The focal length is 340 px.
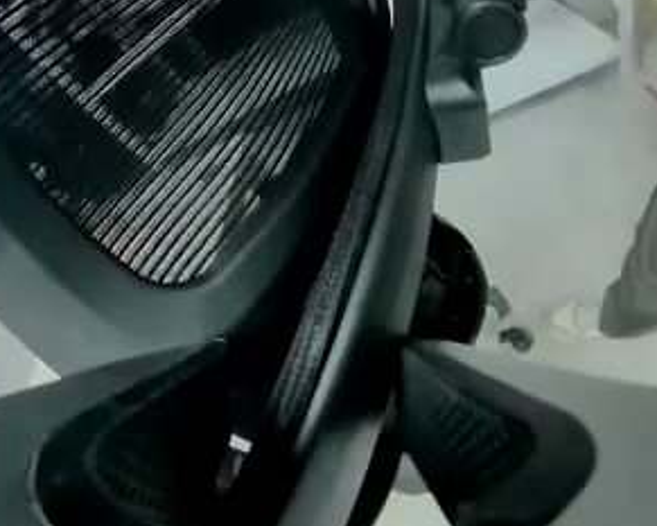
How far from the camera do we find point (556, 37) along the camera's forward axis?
1.15 m

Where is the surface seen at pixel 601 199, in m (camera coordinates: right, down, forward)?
(0.935, -0.167, 0.996)

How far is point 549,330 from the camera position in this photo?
3.177 ft

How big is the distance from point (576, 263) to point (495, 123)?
2.166 feet

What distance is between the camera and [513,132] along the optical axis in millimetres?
1223

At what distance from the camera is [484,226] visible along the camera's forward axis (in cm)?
119.3

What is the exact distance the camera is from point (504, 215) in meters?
1.16

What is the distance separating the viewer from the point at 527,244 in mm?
1091

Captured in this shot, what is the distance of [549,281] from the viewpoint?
1.02 m

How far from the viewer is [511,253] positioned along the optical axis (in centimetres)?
111.1

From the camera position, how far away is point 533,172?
3.749ft

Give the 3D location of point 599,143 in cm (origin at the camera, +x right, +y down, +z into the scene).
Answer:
(101.1, -38.3, 103.4)

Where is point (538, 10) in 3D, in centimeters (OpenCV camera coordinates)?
(106.6, -115.7, 122.5)

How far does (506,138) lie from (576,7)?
0.87 metres
